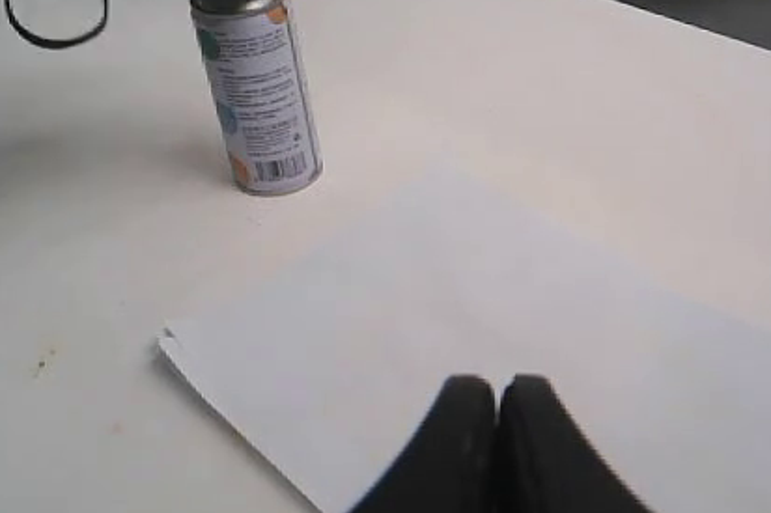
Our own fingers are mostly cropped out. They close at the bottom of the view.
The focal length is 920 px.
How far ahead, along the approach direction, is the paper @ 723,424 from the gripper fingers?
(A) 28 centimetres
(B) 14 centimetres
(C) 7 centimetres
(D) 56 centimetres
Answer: (A)
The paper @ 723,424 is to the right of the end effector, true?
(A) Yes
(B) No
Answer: (A)
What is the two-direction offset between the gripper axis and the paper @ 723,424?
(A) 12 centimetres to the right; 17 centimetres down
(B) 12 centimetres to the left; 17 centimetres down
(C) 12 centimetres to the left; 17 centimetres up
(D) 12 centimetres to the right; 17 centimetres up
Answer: (A)
